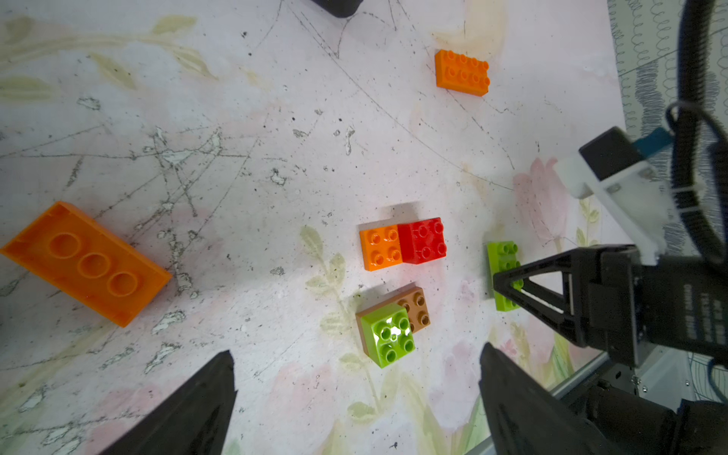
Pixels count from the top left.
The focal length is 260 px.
L/R offset to the stacked bricks at (401, 244) from the tips? Answer in a sentence.

That's 3.6 cm right.

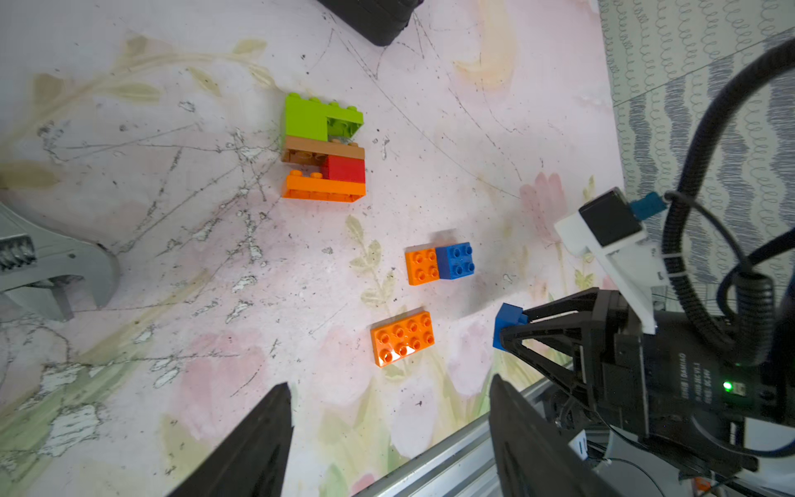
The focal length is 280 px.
L/R offset to the long green brick at (347, 117) from the tips? Answer in a sentence.

That's 3.7 cm left.

